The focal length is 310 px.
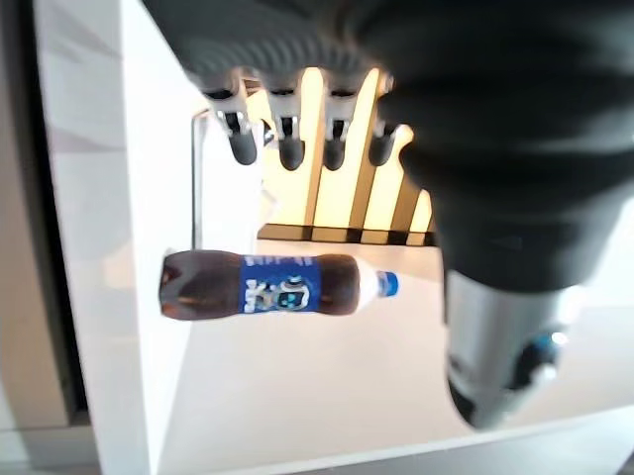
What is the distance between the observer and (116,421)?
0.245 metres

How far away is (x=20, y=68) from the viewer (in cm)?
18.0

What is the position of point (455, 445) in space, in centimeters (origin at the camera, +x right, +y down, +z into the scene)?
(16.2, 23.1, 38.2)

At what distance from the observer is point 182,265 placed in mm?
273

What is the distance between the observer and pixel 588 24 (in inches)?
1.40

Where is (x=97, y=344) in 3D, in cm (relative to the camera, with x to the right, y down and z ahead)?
(-15.5, 6.1, 21.7)

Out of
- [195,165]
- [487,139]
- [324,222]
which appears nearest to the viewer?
[487,139]

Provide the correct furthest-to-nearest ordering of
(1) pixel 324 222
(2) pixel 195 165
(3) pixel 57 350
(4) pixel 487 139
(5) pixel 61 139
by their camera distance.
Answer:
(1) pixel 324 222 > (2) pixel 195 165 > (3) pixel 57 350 > (5) pixel 61 139 > (4) pixel 487 139

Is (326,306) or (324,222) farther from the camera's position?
(324,222)

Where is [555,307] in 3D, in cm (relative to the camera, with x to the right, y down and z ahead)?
(4.5, 1.0, 6.0)

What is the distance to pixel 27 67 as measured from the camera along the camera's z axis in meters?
0.184

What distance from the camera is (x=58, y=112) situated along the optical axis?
0.537 ft

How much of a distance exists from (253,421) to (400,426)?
0.178 meters

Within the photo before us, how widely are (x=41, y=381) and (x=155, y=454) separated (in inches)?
4.47

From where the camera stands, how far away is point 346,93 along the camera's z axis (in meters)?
0.138

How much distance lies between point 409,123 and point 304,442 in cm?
36.4

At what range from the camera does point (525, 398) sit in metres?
0.075

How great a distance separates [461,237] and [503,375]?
0.034 metres

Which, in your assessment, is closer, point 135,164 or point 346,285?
point 135,164

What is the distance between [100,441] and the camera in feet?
0.819

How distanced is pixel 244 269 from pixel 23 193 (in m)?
0.156

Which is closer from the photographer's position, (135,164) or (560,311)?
(560,311)
